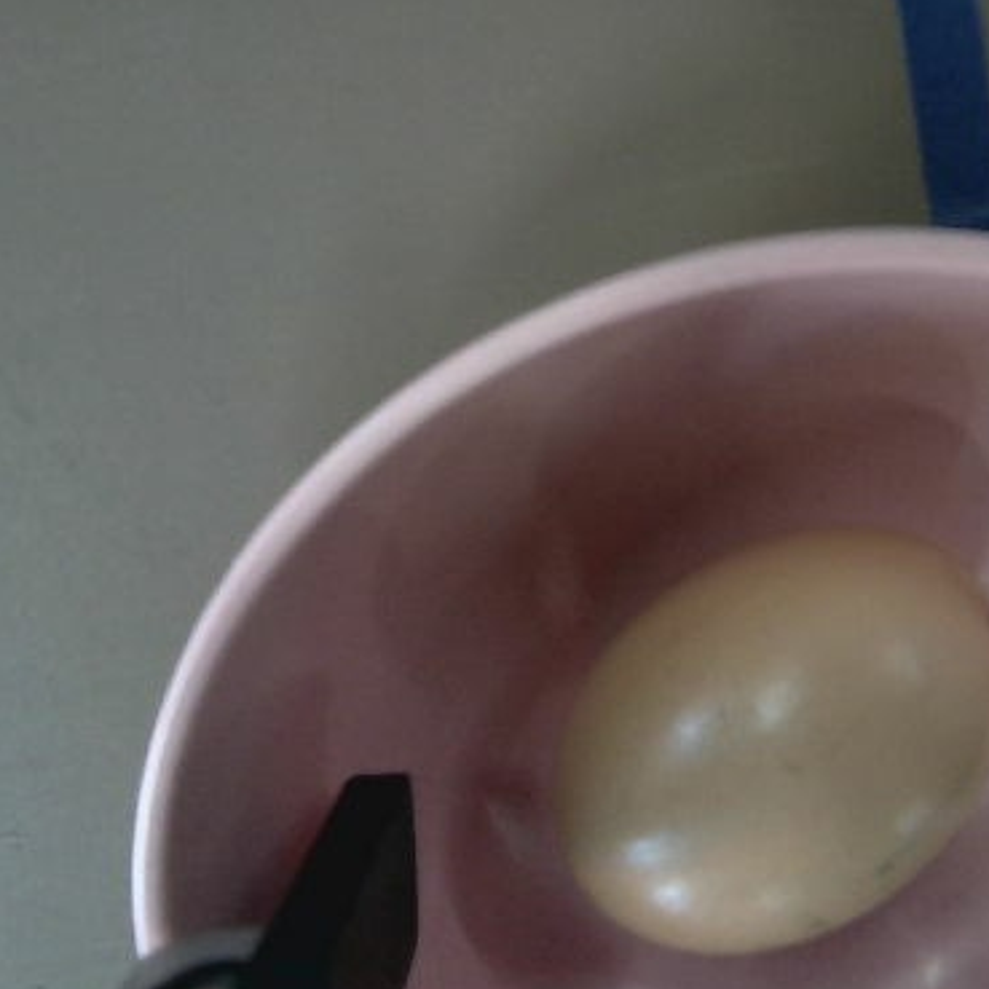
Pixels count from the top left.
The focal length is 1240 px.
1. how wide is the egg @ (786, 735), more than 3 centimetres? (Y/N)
Y
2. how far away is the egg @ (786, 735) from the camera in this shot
136 millimetres
